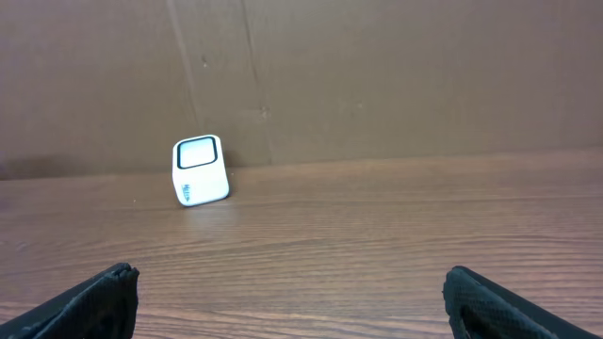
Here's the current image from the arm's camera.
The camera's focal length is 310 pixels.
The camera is 10.1 in above the table.
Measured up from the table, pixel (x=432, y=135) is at 1.6 in.
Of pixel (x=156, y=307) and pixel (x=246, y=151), pixel (x=246, y=151) is higher.
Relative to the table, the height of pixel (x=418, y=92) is 4.9 in.
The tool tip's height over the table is 7.4 in.
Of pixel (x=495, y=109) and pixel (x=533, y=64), pixel (x=533, y=64) is higher.
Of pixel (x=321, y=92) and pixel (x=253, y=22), pixel (x=321, y=92) is lower.
